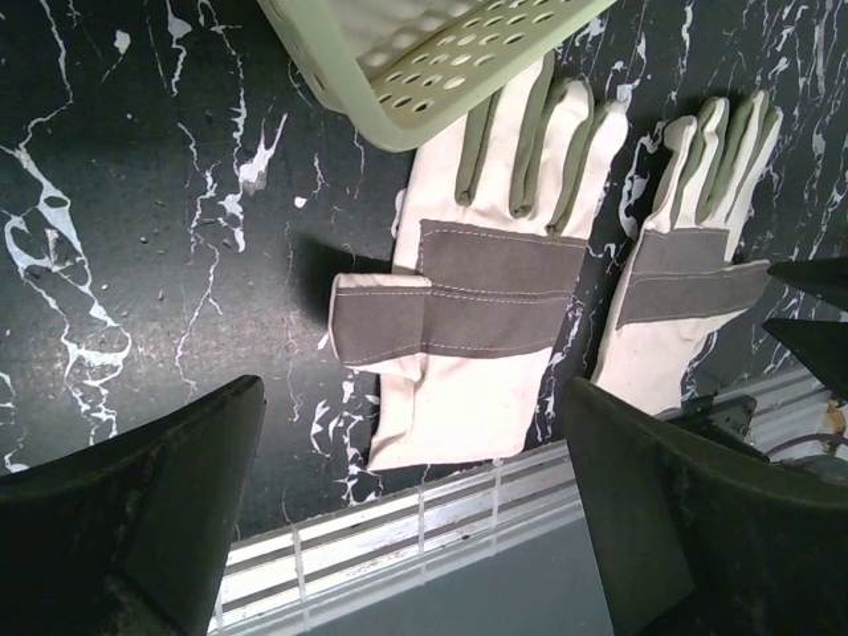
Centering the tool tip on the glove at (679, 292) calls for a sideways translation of 8.1 inches to the right.
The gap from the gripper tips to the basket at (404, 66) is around 5.7 inches.
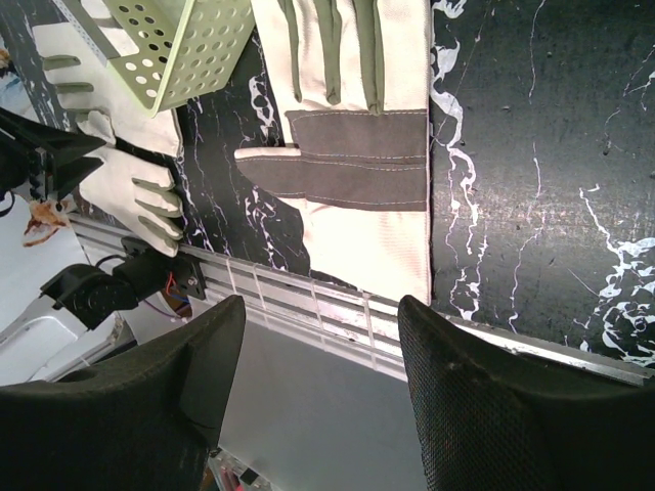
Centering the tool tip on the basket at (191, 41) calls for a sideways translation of 3.7 inches to the left.
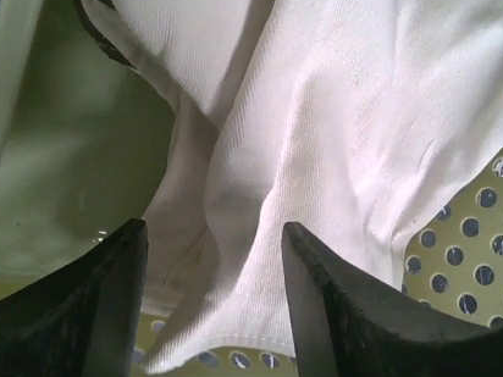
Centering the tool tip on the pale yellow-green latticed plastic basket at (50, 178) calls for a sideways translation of 2.3 inches to the left.
